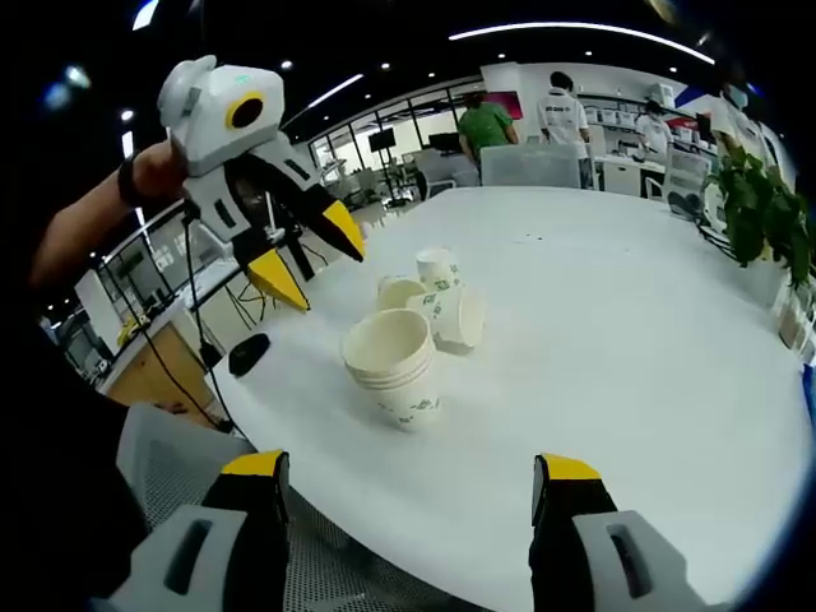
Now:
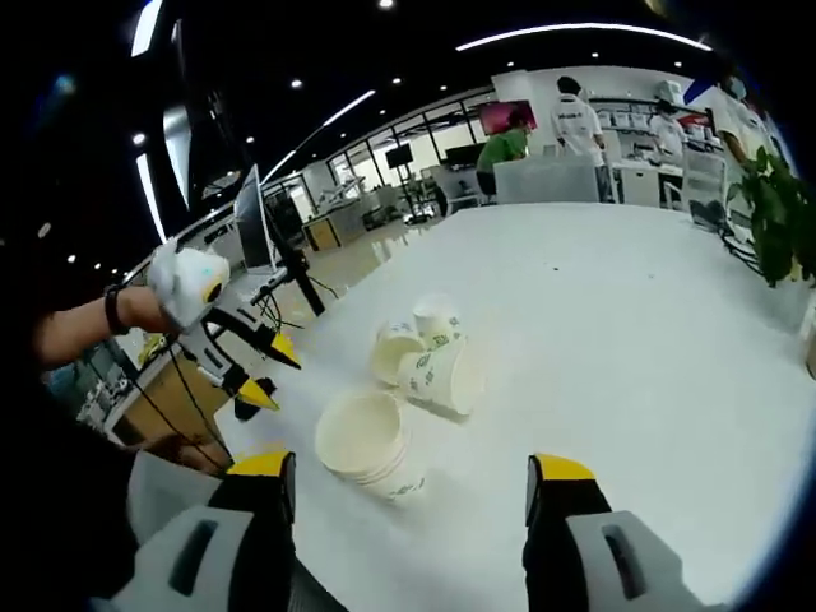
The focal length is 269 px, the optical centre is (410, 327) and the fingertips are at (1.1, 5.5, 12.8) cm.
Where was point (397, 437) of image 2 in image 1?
[422, 346]
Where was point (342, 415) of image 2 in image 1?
[371, 324]
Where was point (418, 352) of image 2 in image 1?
[422, 294]
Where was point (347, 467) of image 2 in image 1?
[372, 367]
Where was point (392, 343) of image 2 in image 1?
[395, 286]
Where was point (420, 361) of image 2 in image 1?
[426, 298]
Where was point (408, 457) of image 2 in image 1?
[430, 368]
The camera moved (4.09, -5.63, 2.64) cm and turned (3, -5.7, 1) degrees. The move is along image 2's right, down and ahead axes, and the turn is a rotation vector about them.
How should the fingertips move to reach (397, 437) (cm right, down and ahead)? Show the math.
In image 1: (422, 346)
Lens distortion: too large to triangulate
Depth ≈ 17.2 cm
Right of the camera ≈ -0.9 cm
Down from the camera ≈ 7.5 cm
Offset = (right, down, depth) − fingertips = (-0.9, 7.5, 17.2) − (1.1, 5.5, 12.8) = (-2.0, 2.0, 4.4) cm
Between the fingers? no
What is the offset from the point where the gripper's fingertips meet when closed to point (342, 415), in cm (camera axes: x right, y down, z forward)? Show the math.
In image 1: (371, 324)
Lens distortion: too large to triangulate
Depth ≈ 21.6 cm
Right of the camera ≈ -5.8 cm
Down from the camera ≈ 7.5 cm
Offset = (right, down, depth) − fingertips = (-5.8, 7.5, 21.6) − (1.1, 5.5, 12.8) = (-6.9, 2.0, 8.8) cm
Between the fingers? no
